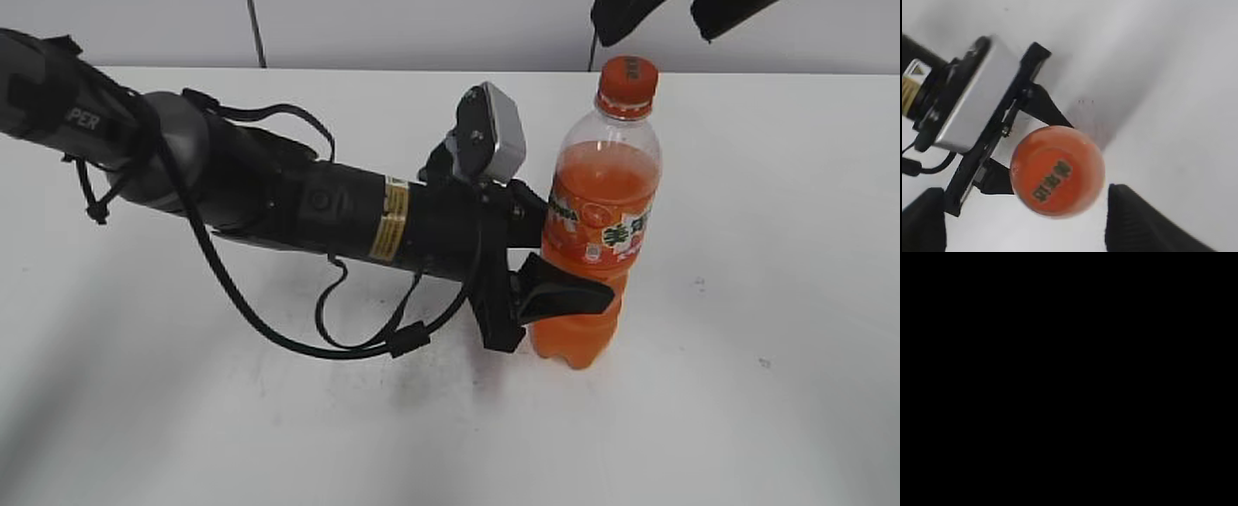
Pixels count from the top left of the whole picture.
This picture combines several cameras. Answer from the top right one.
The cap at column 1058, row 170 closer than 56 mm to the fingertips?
yep

